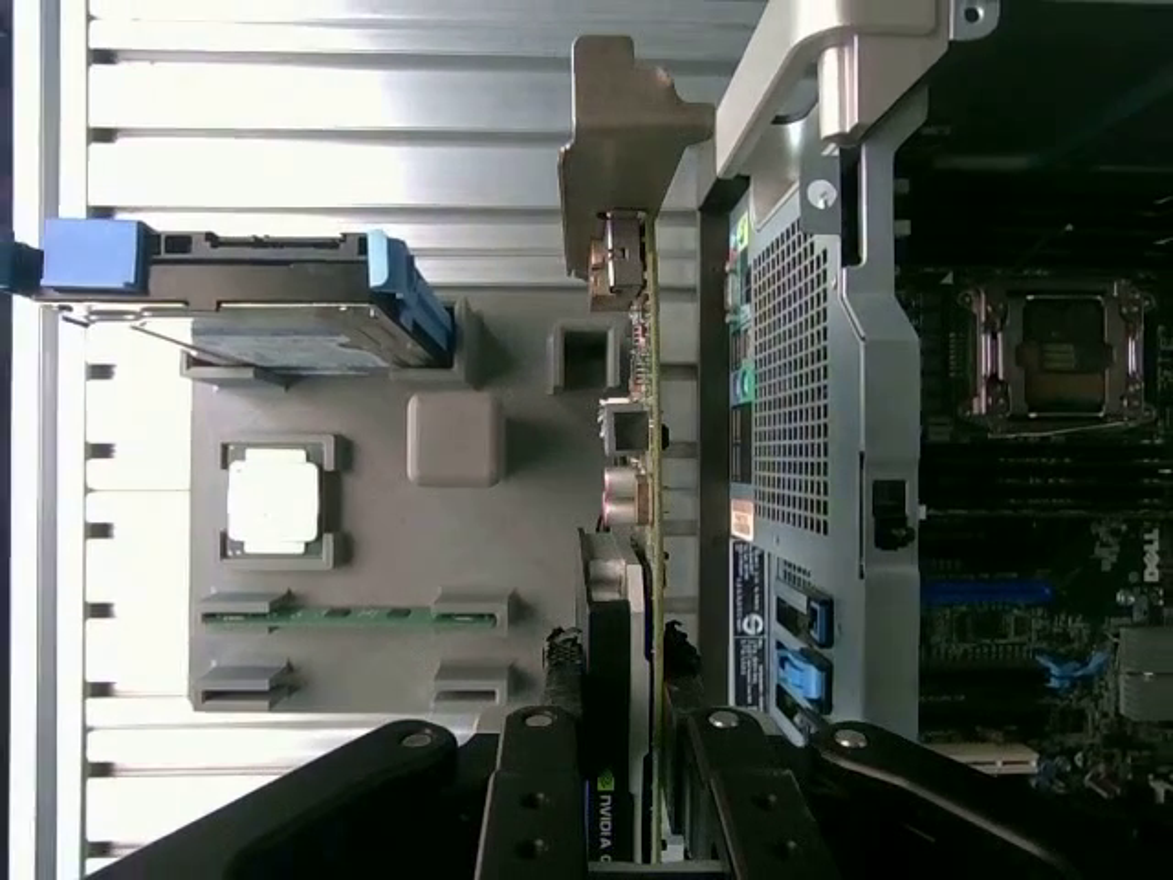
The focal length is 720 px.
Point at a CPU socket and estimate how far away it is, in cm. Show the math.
Pixel: (1056, 362)
Opposite edges: (972, 356), (1142, 356)
Size in the image = 1142 − 972 = 170 px
Real size ≈ 8.7 cm
Distance = focal length × real size ÷ size in the image = 720 × 8.7 ÷ 170 = 36.8 cm
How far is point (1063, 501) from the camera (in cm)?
35.6
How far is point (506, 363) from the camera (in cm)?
36.5
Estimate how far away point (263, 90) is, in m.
0.367
